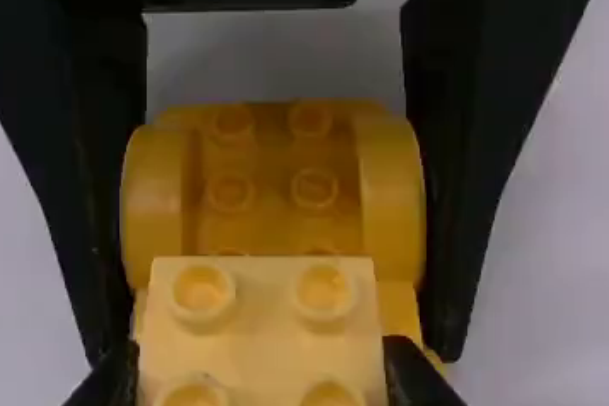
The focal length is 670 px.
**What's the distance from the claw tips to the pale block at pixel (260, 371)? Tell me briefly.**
0.013 m in a straight line.

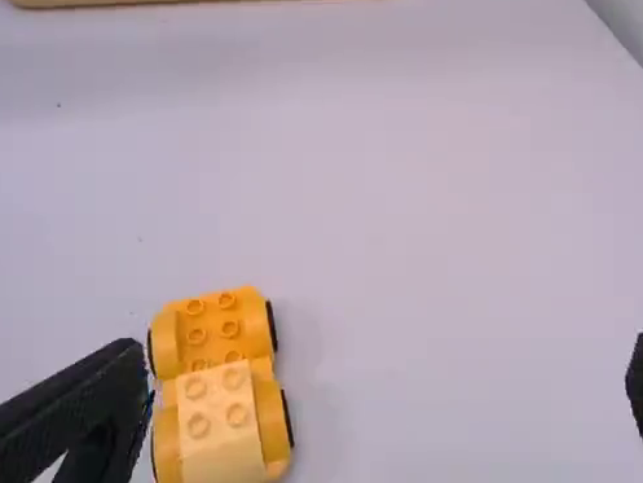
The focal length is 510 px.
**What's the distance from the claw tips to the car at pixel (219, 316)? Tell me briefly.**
0.192 m in a straight line.

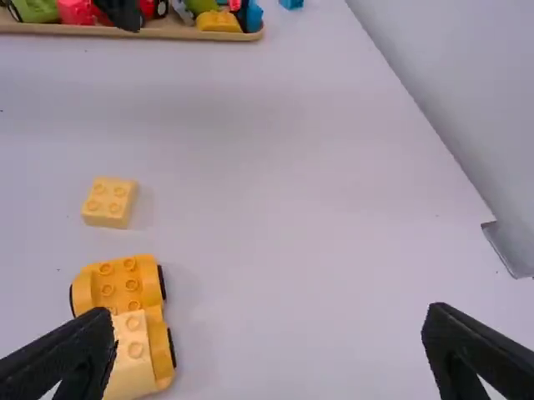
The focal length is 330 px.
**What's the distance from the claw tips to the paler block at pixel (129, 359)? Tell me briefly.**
0.141 m in a straight line.

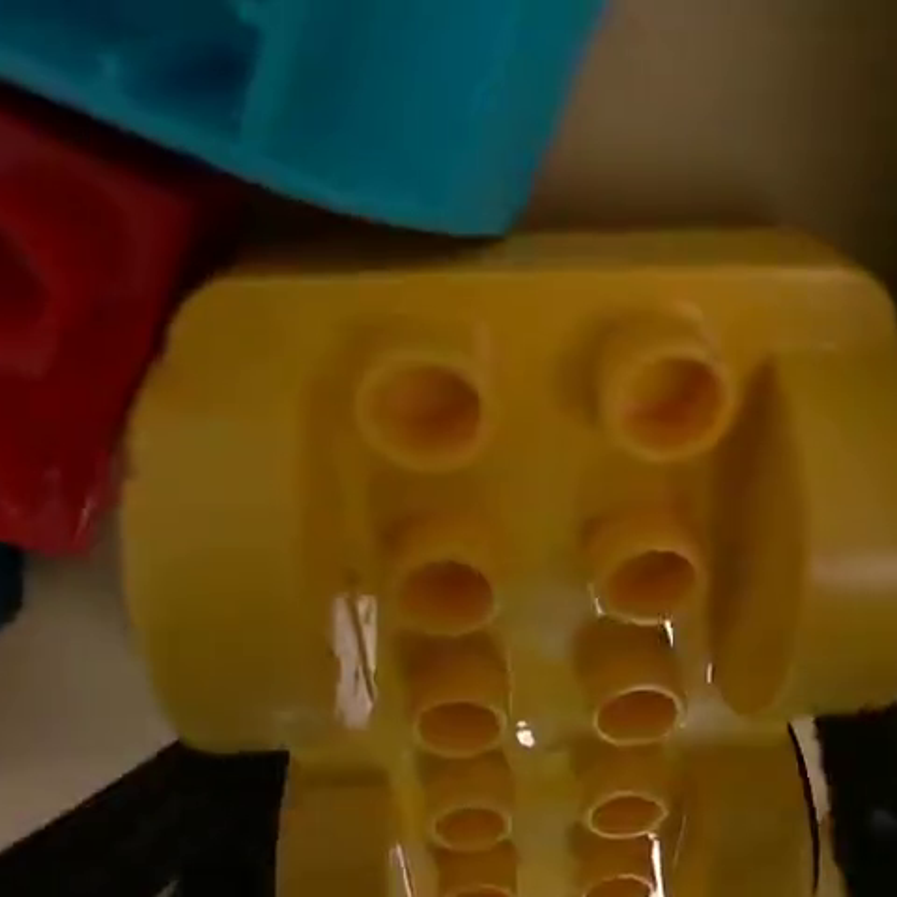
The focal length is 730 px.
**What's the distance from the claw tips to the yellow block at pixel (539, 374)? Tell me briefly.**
0.056 m in a straight line.

